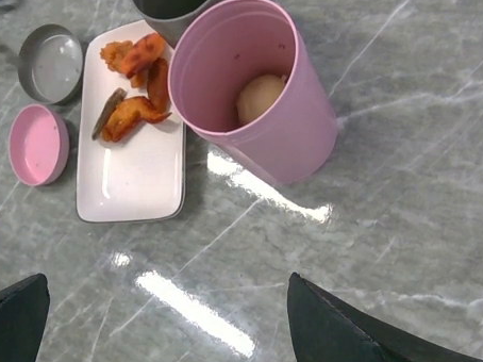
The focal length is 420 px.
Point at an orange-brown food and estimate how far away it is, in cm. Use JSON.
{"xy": [135, 110], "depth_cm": 50.3}
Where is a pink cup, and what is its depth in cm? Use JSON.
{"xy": [247, 38], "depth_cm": 35.8}
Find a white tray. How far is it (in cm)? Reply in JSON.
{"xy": [131, 179], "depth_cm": 51.8}
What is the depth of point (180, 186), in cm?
45.8
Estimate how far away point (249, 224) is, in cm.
44.7
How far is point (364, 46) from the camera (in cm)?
41.2
